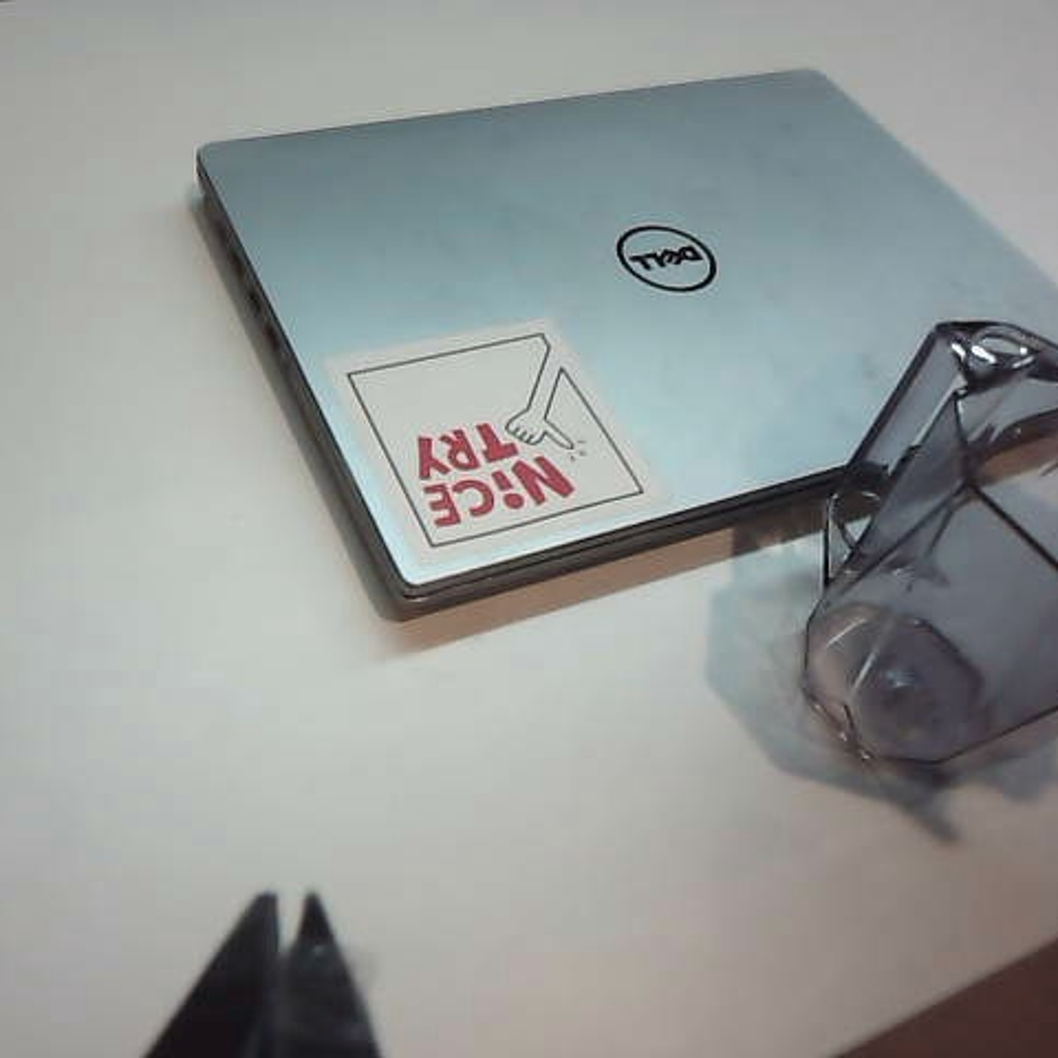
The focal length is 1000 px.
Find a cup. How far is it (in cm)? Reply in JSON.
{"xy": [942, 574], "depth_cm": 25.5}
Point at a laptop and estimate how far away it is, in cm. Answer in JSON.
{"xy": [589, 265], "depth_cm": 39.4}
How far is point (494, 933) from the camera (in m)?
0.258
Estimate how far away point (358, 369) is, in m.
0.345
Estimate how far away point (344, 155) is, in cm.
41.7
